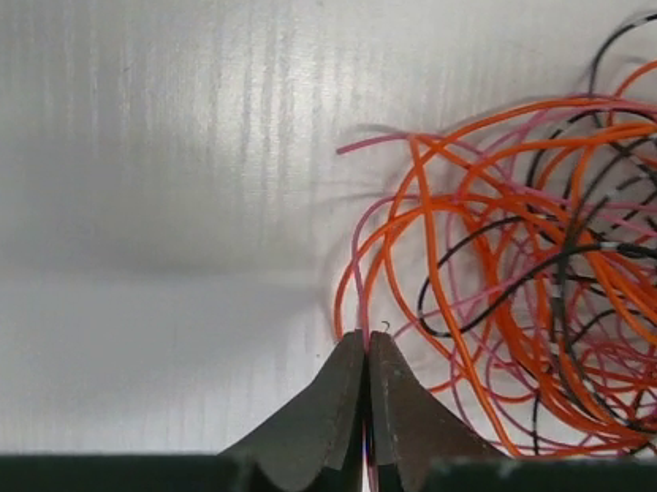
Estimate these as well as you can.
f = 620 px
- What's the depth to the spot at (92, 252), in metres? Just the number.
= 0.145
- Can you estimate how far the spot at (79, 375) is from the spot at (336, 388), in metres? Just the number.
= 0.076
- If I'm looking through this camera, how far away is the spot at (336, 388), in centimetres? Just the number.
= 10.5
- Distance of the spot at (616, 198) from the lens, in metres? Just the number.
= 0.176
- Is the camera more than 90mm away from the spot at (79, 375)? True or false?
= True.
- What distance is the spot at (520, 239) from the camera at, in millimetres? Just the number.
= 168
